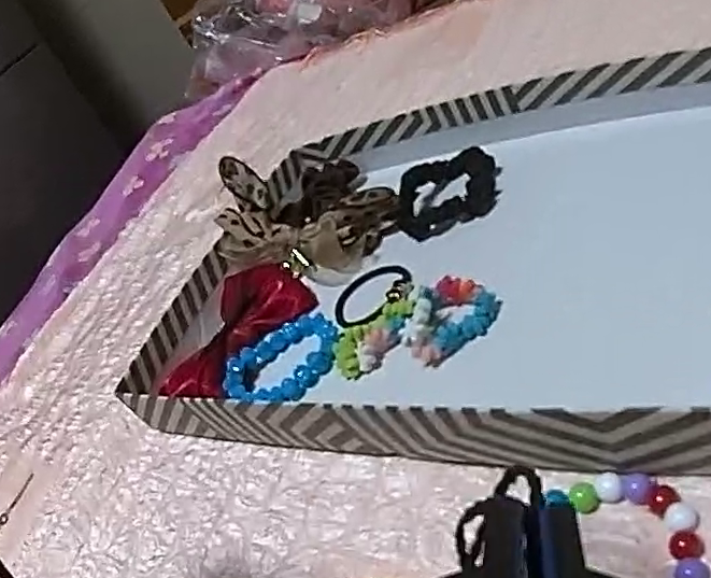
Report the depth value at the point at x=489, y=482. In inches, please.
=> 8.6 in.
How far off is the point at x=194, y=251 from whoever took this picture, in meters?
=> 0.562 m.
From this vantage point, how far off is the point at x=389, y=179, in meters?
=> 0.436 m.
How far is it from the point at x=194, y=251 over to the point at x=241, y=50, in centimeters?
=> 56.1 cm.
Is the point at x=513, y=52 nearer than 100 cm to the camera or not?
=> Yes.
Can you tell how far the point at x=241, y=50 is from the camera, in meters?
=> 1.001 m.
